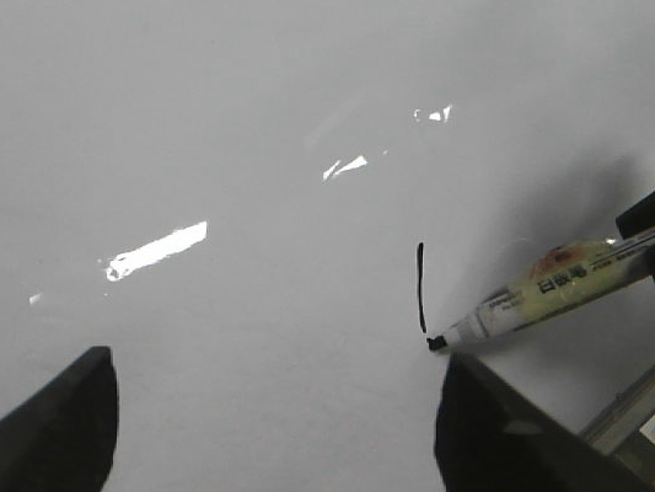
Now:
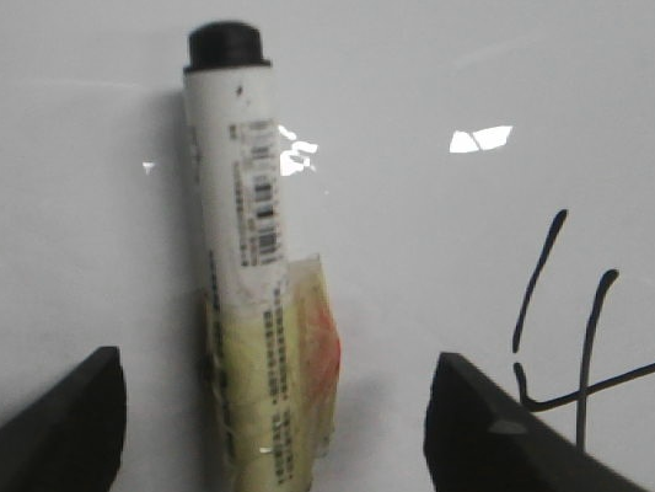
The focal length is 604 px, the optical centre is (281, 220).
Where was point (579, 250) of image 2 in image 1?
[433, 267]
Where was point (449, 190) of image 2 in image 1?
[355, 261]
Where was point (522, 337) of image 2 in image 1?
[422, 327]
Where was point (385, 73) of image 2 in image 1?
[301, 213]
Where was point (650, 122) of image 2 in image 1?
[444, 186]
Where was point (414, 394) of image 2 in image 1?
[377, 381]
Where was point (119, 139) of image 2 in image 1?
[180, 300]
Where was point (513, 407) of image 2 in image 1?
on the gripper
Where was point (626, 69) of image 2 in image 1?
[421, 164]
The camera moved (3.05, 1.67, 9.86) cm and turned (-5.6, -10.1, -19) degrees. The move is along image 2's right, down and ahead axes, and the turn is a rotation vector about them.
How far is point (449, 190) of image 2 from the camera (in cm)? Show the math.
In image 1: (355, 261)
Lens distortion: small
Without the rotation = (355, 261) rotated by (5.6, 10.1, 19) degrees = (456, 244)
Parallax in y = 244 − 190 = 54 px
Pixels from centre = 244 − 220 = 24 px
Depth = (focal length × move down − pixels from centre × move ahead) ÷ parallax = (604 × 1.67 − 24 × 9.86) ÷ 54 = (1008.68 − 236.64) ÷ 54 = 772.04 ÷ 54 = 14.3 cm
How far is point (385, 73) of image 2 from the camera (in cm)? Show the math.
In image 1: (301, 213)
Lens distortion: small
Without the rotation = (301, 213) rotated by (5.6, 10.1, 19) degrees = (419, 179)
Parallax in y = 179 − 73 = 106 px
Pixels from centre = 179 − 220 = -41 px
Depth = (focal length × move down − pixels from centre × move ahead) ÷ parallax = (604 × 1.67 − (-41) × 9.86) ÷ 106 = (1008.68 − (-404.26)) ÷ 106 = 1412.94 ÷ 106 = 13.3 cm
